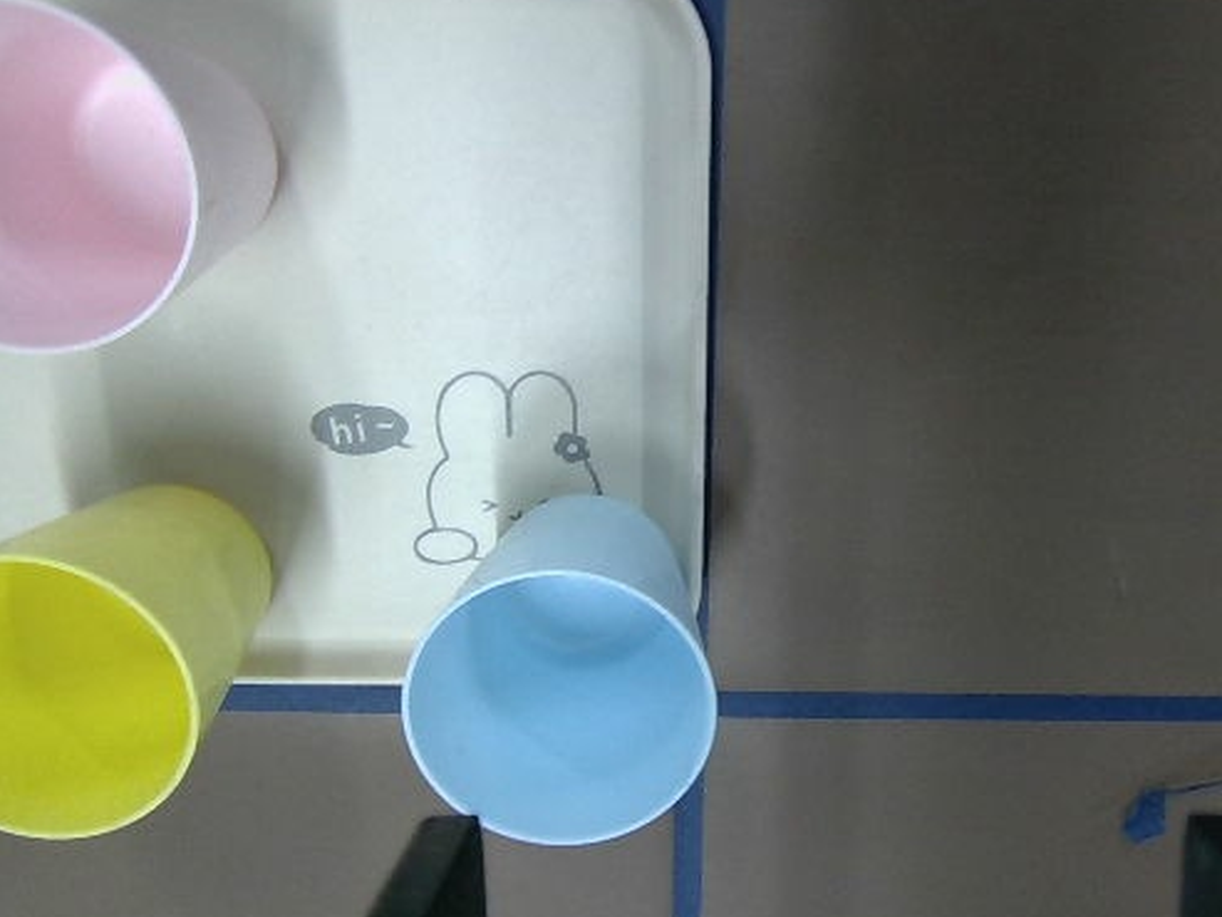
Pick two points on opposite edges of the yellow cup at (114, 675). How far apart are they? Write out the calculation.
Physical span ≈ 8.8 cm
Edges: (114, 496), (114, 829)
Apparent span = 829 - 496 = 333 px
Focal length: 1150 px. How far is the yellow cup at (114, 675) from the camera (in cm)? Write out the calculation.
Distance from the camera = focal length · physical span / apparent span = 1150 · 8.8 / 333 = 30.4 cm
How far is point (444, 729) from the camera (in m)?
0.299
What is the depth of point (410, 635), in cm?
36.7
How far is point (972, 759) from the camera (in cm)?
39.2
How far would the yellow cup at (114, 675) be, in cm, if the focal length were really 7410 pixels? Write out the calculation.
Distance from the camera = focal length · physical span / apparent span = 7410 · 8.8 / 333 = 195.8 cm
